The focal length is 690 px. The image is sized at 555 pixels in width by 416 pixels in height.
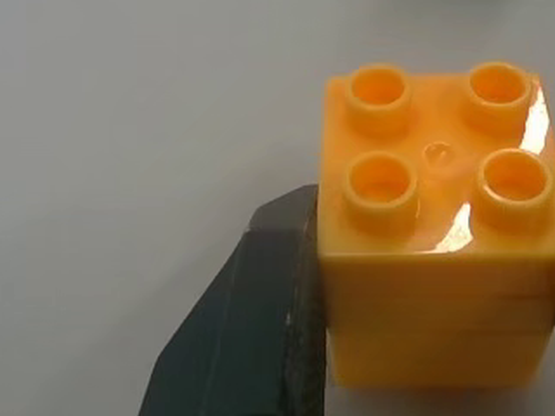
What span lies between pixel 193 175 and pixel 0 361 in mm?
46

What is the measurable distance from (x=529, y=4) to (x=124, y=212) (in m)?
0.102

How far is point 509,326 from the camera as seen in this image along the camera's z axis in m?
0.090

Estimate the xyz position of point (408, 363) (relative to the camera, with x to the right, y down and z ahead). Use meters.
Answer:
(0.019, 0.022, 0.098)

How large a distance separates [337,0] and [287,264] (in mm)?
104

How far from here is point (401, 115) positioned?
87 millimetres

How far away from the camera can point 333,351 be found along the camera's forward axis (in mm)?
101

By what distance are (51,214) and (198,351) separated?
0.262 ft

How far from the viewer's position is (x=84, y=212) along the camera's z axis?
0.137m

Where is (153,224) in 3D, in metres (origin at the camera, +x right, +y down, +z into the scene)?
(-0.023, 0.003, 0.132)

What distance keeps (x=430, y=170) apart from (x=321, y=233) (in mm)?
16

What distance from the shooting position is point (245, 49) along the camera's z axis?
15.6cm

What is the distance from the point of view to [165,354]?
68 mm

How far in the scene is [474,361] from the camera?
0.097 m

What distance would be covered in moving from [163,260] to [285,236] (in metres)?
0.052

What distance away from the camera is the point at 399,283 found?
83 millimetres

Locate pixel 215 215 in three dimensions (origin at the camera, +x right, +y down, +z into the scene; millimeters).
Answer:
(-11, 1, 130)

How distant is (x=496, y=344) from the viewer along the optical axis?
0.095 meters
